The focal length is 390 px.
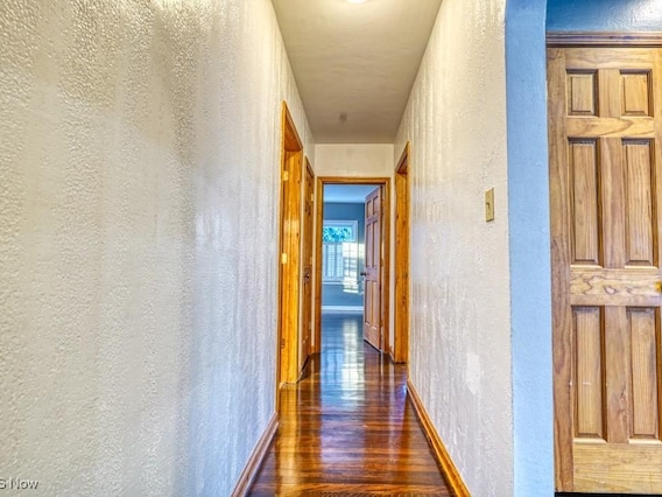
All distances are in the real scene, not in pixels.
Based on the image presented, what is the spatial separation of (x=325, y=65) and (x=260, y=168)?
50.2 inches

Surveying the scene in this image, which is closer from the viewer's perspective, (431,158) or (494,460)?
(494,460)

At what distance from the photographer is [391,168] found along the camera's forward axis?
176 inches

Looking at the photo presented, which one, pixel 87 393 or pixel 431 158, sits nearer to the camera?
pixel 87 393

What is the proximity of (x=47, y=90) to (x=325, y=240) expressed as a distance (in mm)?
8881

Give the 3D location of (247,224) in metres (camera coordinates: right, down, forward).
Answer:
(-0.37, -0.11, 1.76)

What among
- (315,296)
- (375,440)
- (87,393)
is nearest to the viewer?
(87,393)

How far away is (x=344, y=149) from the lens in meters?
4.50

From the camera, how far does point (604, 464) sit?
5.13 ft

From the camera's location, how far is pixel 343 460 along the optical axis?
2.00m

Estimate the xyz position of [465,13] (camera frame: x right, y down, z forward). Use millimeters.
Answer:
(587, -1023, 1693)

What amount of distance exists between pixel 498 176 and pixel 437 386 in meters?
1.32

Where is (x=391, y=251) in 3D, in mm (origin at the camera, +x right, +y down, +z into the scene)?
(681, 33, 4418)

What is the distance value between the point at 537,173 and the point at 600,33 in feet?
3.16

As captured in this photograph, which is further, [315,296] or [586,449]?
[315,296]

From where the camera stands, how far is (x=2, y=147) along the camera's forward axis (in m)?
0.51

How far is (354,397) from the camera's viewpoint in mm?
2976

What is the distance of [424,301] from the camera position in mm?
2596

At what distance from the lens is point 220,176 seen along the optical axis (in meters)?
1.39

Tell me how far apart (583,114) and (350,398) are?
2.33m

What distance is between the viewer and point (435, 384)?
2.22 metres

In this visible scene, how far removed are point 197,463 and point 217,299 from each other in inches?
19.5

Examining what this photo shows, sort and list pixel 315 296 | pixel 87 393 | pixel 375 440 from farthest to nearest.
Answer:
pixel 315 296 → pixel 375 440 → pixel 87 393
